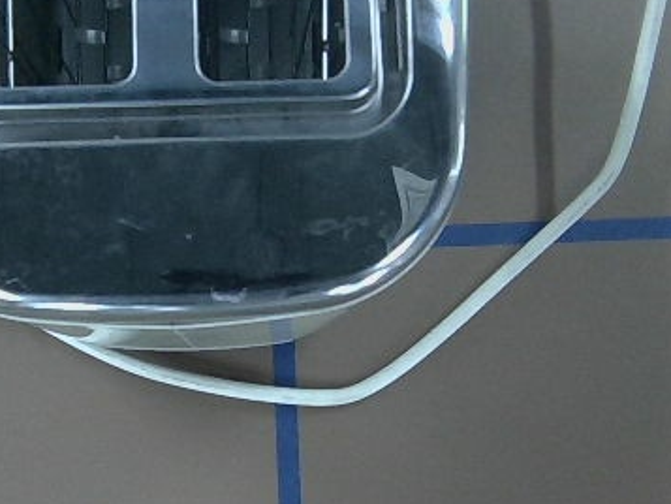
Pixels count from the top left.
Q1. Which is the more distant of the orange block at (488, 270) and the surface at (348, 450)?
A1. Can't see any orange block

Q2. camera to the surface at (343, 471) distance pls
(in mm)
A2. 389

